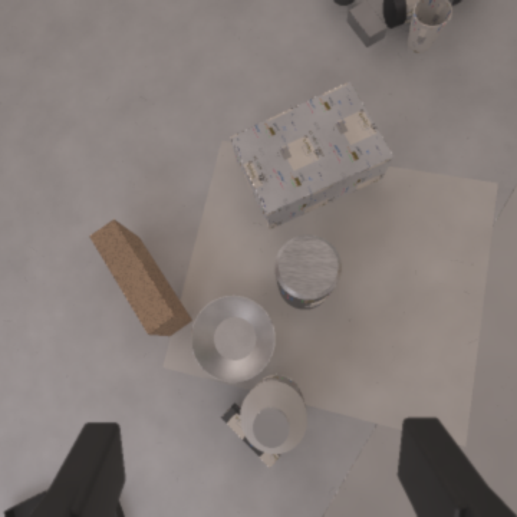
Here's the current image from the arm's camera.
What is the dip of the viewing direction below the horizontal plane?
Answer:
77°
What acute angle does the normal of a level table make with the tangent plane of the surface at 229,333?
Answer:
90°
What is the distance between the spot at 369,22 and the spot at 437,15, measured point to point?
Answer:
3 inches
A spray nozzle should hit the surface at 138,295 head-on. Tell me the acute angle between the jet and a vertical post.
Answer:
0°
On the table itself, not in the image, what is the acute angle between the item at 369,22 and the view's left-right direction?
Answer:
61°
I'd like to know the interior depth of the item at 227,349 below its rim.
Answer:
1 inch
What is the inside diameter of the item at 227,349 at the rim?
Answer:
4 inches
